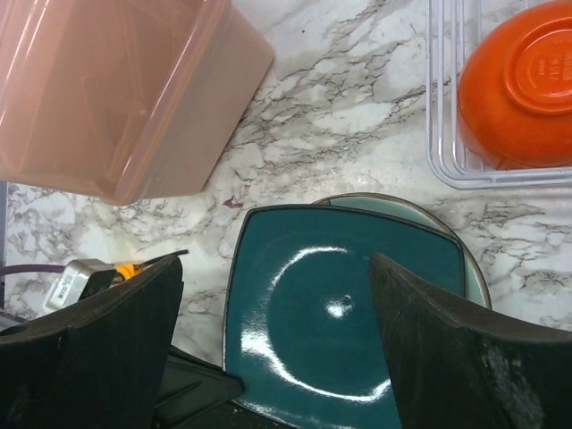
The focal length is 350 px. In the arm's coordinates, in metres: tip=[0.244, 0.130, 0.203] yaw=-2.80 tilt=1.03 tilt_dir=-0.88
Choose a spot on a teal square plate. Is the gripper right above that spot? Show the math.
Teal square plate: pixel (305, 352)
Going straight down, the gripper lands at: (365, 251)
Offset right in the picture ≈ -0.054 m
Offset up in the picture ≈ -0.083 m
Picture right, in the arm's axes = (cos(yaw), sin(yaw)) = (cos(-2.80), sin(-2.80)) = (-0.942, -0.335)
Picture up, in the arm's axes = (-sin(yaw), cos(yaw)) = (0.335, -0.942)
Move = offset right × picture right + offset up × picture up = -0.054 × (-0.942, -0.335) + (-0.083) × (0.335, -0.942) = (0.023, 0.096) m
Target = tip + move = (0.244, 0.130) + (0.023, 0.096) = (0.267, 0.226) m
Distance to move = √(0.023² + 0.096²) = 0.099 m
Lined up (within 0.02 m)? 0.099 ≥ 0.02, so no
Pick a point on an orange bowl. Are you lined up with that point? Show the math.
Orange bowl: pixel (515, 85)
Going straight down, the gripper lands at: (365, 251)
Offset right in the picture ≈ 0.098 m
Offset up in the picture ≈ 0.098 m
Picture right, in the arm's axes = (cos(yaw), sin(yaw)) = (cos(-2.80), sin(-2.80)) = (-0.942, -0.335)
Picture up, in the arm's axes = (-sin(yaw), cos(yaw)) = (0.335, -0.942)
Move = offset right × picture right + offset up × picture up = 0.098 × (-0.942, -0.335) + 0.098 × (0.335, -0.942) = (-0.059, -0.125) m
Target = tip + move = (0.244, 0.130) + (-0.059, -0.125) = (0.185, 0.005) m
Distance to move = √((-0.059)² + (-0.125)²) = 0.138 m
Lined up (within 0.02 m)? 0.138 ≥ 0.02, so no
